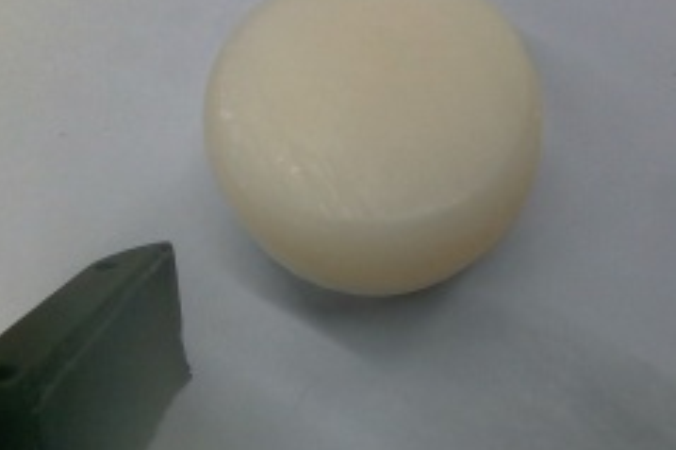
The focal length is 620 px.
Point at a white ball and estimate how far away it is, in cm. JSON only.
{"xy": [371, 108], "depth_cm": 11.2}
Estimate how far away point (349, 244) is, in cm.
10.9
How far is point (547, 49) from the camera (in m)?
0.157
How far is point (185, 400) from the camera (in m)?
0.131
